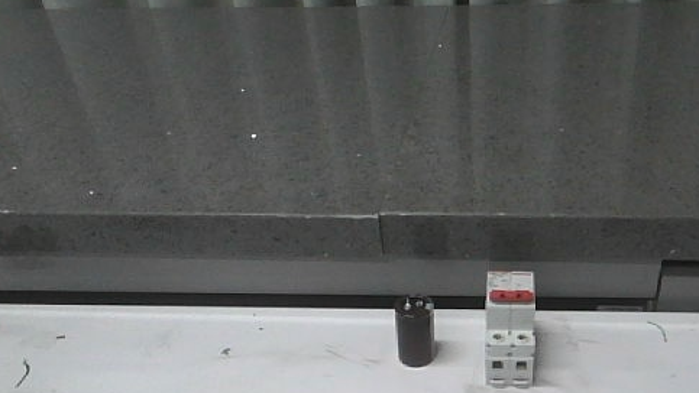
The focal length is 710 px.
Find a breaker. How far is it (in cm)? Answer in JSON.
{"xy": [510, 289], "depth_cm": 50.9}
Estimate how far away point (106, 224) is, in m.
0.58
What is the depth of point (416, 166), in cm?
61.8
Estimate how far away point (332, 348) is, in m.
0.57
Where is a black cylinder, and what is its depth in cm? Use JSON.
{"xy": [413, 308], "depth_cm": 52.9}
